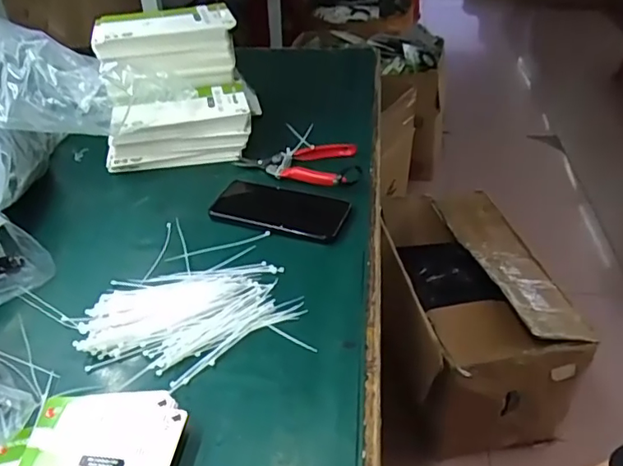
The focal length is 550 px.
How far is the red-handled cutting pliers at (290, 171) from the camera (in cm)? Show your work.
Edges: (234, 162), (356, 179)
True size parallel to the image plane ≈ 16.3 cm
Size in the image = sqrt((356 - 234)^2 + (179 - 162)^2) = 123 px
Distance = focal length * true size / size in the image = 550 * 16.3 / 123 = 72.9 cm
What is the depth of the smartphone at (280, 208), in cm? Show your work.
Edges: (218, 196), (342, 223)
True size parallel to the image plane ≈ 14.9 cm
Size in the image = sqrt((342 - 218)^2 + (223 - 196)^2) = 127 px
Distance = focal length * true size / size in the image = 550 * 14.9 / 127 = 64.5 cm
